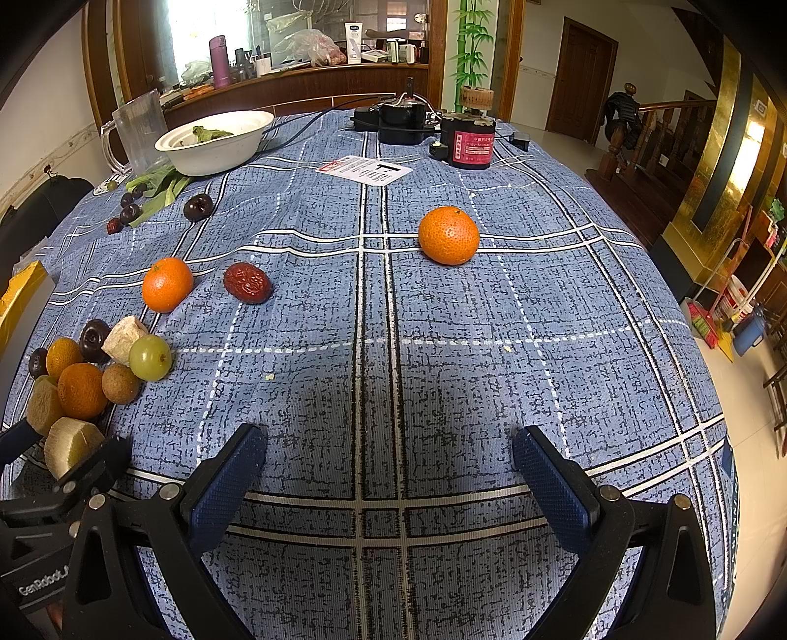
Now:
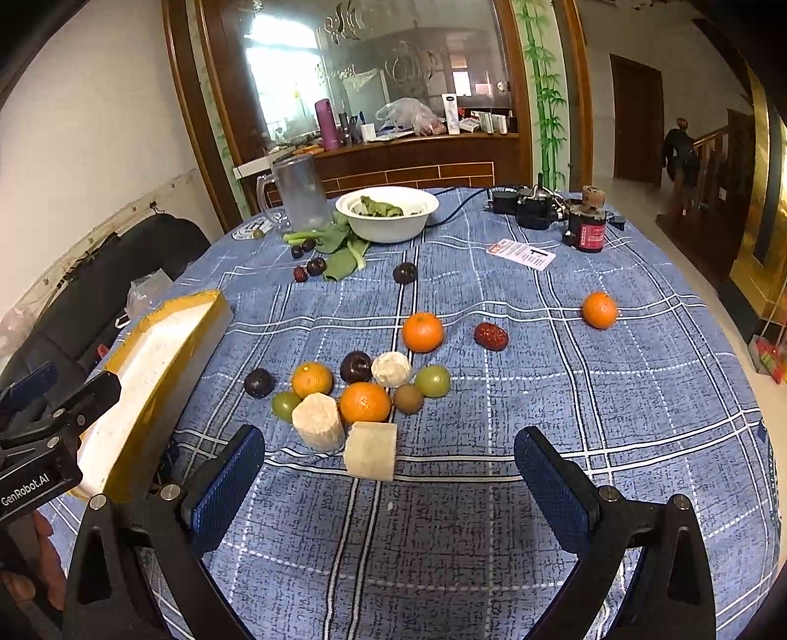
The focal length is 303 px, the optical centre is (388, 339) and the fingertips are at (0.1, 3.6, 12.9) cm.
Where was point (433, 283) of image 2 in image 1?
[227, 216]
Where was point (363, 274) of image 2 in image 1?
[159, 217]
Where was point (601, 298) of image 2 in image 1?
[448, 214]
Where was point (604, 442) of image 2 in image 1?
[403, 486]
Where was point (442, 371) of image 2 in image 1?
[156, 343]
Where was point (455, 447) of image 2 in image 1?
[158, 463]
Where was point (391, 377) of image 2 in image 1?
[115, 352]
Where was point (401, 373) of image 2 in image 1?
[126, 347]
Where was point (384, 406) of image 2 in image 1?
[85, 395]
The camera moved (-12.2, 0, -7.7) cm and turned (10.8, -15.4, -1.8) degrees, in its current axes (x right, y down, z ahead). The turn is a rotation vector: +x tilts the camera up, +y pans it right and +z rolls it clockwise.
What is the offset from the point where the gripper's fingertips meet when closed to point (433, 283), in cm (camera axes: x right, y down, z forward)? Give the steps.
Same point in image 1: (227, 216)
Lens distortion: too large to triangulate
Depth ≈ 34.0 cm
Right of the camera = (x − centre x) × depth ÷ focal length = (433 − 388) × 34.0 ÷ 303 = 5.0 cm
Down from the camera = (y − centre y) × depth ÷ focal length = (283 − 339) × 34.0 ÷ 303 = -6.3 cm
From the fingertips = (right, down, depth) − fingertips = (5.0, -6.3, 34.0) − (0.1, 3.6, 12.9) = (4.9, -9.9, 21.1) cm
Between the fingers? no
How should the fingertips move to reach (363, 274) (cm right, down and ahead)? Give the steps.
Same point in image 1: (159, 217)
Lens distortion: too large to triangulate
Depth ≈ 36.0 cm
Right of the camera = (x − centre x) × depth ÷ focal length = (363 − 388) × 36.0 ÷ 303 = -3.0 cm
Down from the camera = (y − centre y) × depth ÷ focal length = (274 − 339) × 36.0 ÷ 303 = -7.7 cm
From the fingertips = (right, down, depth) − fingertips = (-3.0, -7.7, 36.0) − (0.1, 3.6, 12.9) = (-3.1, -11.3, 23.1) cm
Between the fingers? no
